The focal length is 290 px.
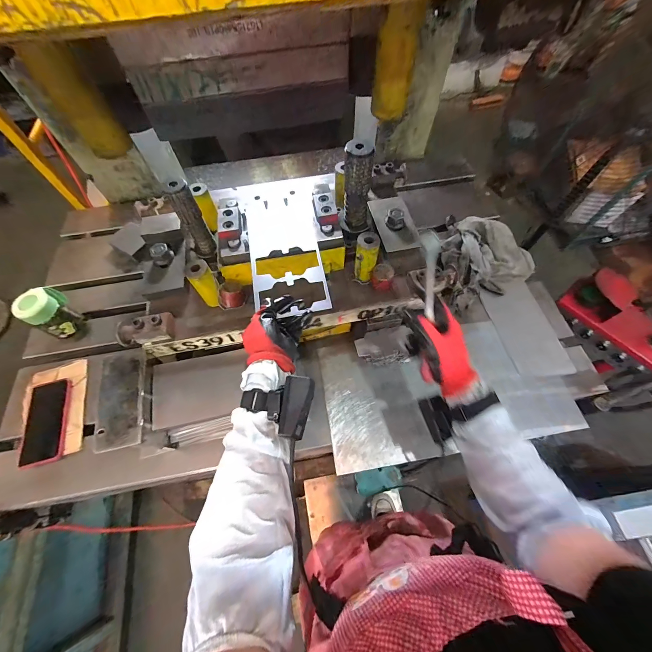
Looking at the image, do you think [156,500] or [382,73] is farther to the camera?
[156,500]

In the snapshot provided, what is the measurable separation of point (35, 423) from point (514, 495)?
866 mm

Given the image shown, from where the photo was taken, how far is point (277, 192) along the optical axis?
1.924 ft

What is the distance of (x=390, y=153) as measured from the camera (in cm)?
94.8

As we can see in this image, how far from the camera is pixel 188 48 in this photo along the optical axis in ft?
0.893

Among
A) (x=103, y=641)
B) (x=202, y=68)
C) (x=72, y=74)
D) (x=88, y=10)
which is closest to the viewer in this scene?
(x=88, y=10)

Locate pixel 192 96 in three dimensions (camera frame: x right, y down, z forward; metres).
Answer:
(-0.139, -0.239, 0.304)

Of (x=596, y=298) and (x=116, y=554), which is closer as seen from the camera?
(x=596, y=298)

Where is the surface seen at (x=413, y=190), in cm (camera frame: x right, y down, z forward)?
(27.0, -41.8, 90.3)

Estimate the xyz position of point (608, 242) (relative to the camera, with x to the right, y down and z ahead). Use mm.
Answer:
(2028, -599, 2098)

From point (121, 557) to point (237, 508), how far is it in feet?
4.726

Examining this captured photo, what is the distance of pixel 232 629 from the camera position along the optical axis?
0.216 meters

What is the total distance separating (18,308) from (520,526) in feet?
3.017

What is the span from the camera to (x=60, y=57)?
24.0cm

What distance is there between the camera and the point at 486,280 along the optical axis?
69.3 cm

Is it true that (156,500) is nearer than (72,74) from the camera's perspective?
No

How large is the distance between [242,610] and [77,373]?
2.127 feet

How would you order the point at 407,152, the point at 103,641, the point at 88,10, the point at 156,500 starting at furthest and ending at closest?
1. the point at 156,500
2. the point at 103,641
3. the point at 407,152
4. the point at 88,10

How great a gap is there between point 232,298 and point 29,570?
107.3 centimetres

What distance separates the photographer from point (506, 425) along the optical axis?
14.75 inches

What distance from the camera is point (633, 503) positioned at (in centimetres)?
89.6

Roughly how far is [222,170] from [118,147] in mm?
1116

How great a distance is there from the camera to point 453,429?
1.361 feet
